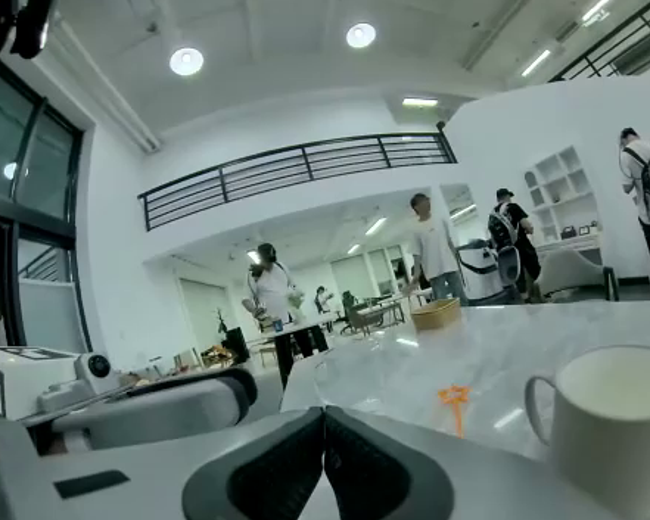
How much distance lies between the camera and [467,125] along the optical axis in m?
3.590

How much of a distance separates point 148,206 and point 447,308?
4.797 m

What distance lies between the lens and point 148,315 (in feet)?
9.574

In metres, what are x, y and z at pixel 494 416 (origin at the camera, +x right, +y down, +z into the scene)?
(0.190, 0.163, 0.171)

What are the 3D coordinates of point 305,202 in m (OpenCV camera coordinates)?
(-0.307, -0.937, 3.623)

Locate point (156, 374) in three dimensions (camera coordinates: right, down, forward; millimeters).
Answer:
(-2122, 1353, 2140)

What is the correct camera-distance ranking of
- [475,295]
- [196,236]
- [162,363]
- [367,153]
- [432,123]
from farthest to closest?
1. [432,123]
2. [367,153]
3. [196,236]
4. [475,295]
5. [162,363]

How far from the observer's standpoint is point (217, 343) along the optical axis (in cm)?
511.7

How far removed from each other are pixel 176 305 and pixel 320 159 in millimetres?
3894

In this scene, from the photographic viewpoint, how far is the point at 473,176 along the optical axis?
3817mm

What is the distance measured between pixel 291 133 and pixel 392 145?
76.54 inches

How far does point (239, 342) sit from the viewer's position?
549.0 cm

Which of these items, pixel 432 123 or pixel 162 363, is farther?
pixel 432 123

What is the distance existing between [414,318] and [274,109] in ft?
16.267

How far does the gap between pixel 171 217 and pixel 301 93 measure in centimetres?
348.7

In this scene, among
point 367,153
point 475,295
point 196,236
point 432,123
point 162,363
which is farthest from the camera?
point 432,123

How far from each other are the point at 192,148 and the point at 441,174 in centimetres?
476.2

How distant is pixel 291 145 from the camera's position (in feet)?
13.031

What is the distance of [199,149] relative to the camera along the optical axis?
384.9 cm

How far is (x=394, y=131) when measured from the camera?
427.9cm

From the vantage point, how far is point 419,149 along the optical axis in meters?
4.255

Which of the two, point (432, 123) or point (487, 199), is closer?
point (487, 199)

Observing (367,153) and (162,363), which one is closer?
(162,363)
